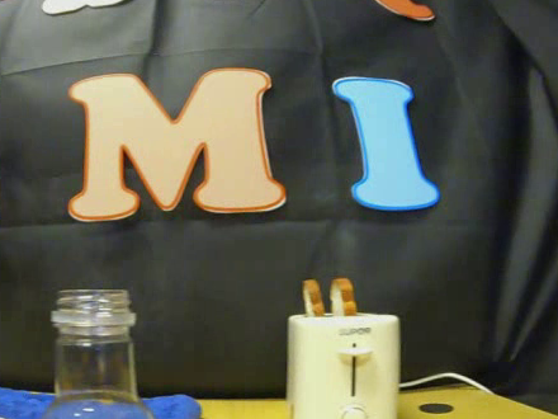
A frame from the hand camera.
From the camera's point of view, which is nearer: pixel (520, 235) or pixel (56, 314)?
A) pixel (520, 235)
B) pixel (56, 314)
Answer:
B) pixel (56, 314)
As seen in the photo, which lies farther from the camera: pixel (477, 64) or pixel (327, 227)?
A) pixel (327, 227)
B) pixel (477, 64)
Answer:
B) pixel (477, 64)
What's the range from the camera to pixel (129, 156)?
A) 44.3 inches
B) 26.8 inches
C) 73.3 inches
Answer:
B) 26.8 inches
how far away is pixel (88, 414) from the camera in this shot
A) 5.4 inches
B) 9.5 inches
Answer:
A) 5.4 inches
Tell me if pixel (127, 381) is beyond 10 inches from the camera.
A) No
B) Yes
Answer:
A) No
